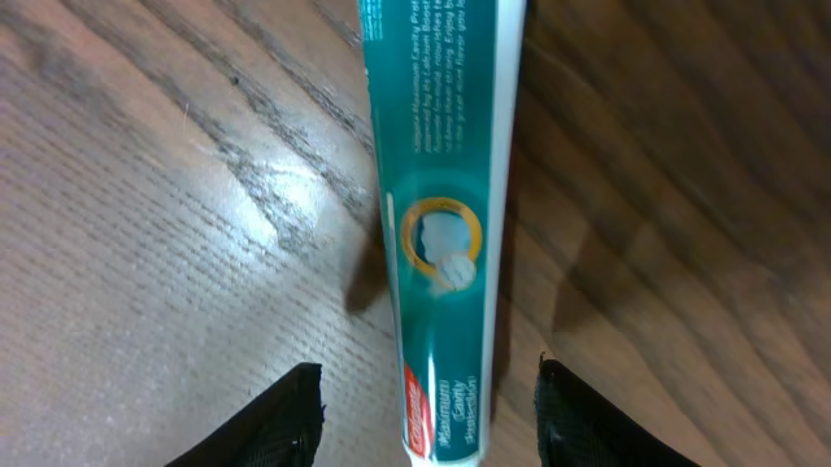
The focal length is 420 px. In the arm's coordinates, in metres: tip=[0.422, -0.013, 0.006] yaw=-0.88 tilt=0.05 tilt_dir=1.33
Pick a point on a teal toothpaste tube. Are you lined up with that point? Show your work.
Teal toothpaste tube: pixel (439, 43)
Where the gripper would land: (415, 383)
Gap right in the image ≈ 0.004 m
Gap up in the image ≈ 0.071 m
Image right, in the arm's axes = (cos(yaw), sin(yaw)) = (cos(-0.88), sin(-0.88)) = (0.637, -0.771)
Image up, in the arm's axes = (-sin(yaw), cos(yaw)) = (0.771, 0.637)
Move = gap right × image right + gap up × image up = 0.004 × (0.637, -0.771) + 0.071 × (0.771, 0.637) = (0.057, 0.042) m
Goal = tip + move = (0.422, -0.013) + (0.057, 0.042) = (0.479, 0.029) m
Distance to move = √(0.057² + 0.042²) = 0.071 m
Lined up (within 0.02 m)? 0.071 ≥ 0.02, so no
